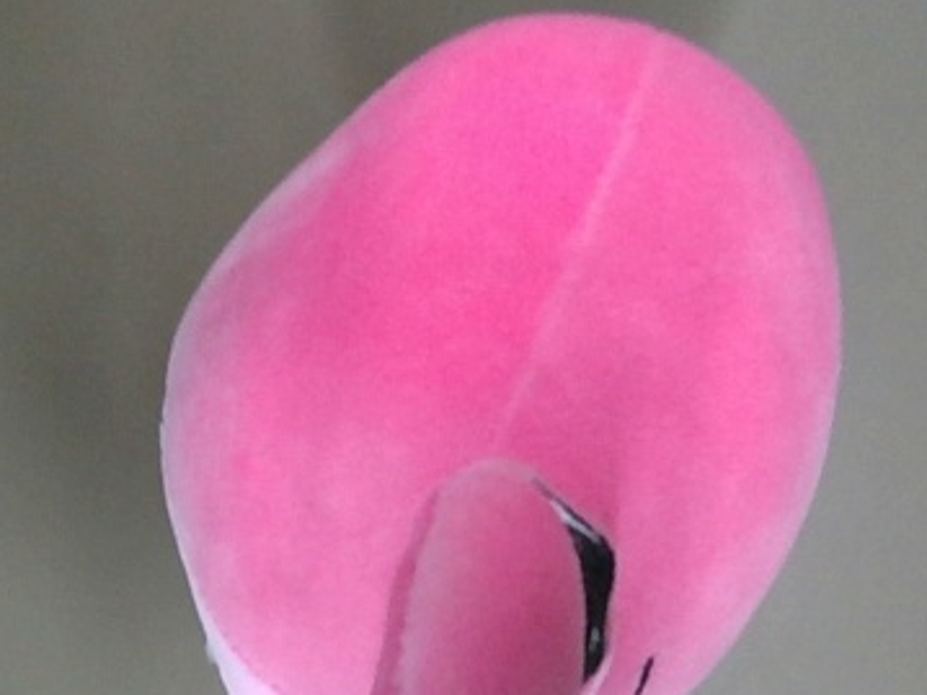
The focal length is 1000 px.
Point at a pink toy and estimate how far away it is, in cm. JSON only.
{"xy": [535, 298], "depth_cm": 16.6}
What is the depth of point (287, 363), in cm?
16.8
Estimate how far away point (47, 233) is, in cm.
44.6
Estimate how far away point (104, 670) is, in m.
0.56
